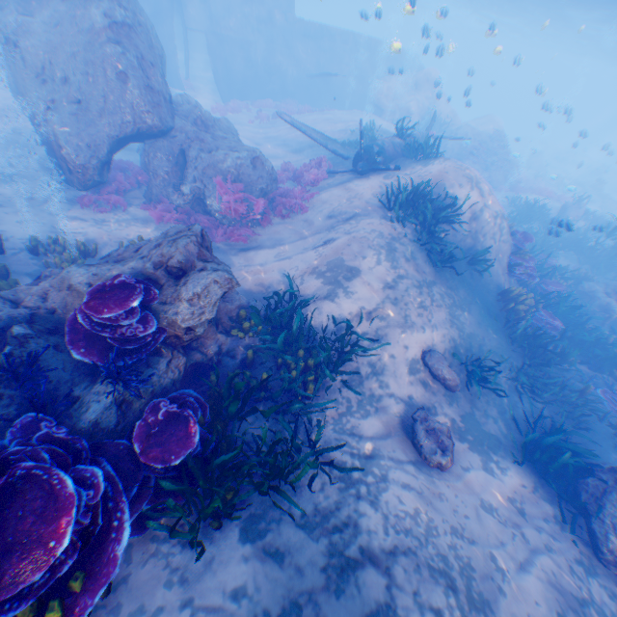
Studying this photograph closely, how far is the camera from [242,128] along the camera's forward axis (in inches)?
842

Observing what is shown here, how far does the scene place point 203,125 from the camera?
13156 millimetres

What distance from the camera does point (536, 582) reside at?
16.6ft

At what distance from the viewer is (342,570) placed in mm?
4055

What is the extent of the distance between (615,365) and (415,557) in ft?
35.8

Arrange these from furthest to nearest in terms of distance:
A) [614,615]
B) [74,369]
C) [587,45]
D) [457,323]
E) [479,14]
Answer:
1. [479,14]
2. [587,45]
3. [457,323]
4. [614,615]
5. [74,369]

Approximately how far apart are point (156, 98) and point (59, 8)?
4.88m

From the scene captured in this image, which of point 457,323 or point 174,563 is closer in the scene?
point 174,563

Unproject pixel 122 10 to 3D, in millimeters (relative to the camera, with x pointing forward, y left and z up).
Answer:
(10992, 6612, 10632)

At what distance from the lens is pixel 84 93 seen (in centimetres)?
1010

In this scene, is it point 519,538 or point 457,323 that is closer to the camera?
point 519,538

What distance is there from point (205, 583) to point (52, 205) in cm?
1177

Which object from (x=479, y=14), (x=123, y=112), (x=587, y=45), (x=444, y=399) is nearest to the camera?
(x=444, y=399)

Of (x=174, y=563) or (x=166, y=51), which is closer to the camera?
(x=174, y=563)

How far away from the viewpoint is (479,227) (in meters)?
11.4

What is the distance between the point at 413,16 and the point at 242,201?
91.1m

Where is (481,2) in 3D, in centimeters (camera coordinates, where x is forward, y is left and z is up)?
(3597, -2018, 3569)

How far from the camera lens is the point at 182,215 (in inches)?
434

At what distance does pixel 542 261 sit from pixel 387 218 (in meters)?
8.48

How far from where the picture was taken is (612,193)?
38219 millimetres

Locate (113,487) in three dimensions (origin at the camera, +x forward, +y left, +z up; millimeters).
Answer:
(3658, 2315, -2121)

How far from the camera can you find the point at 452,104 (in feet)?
254

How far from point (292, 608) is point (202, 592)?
3.49ft
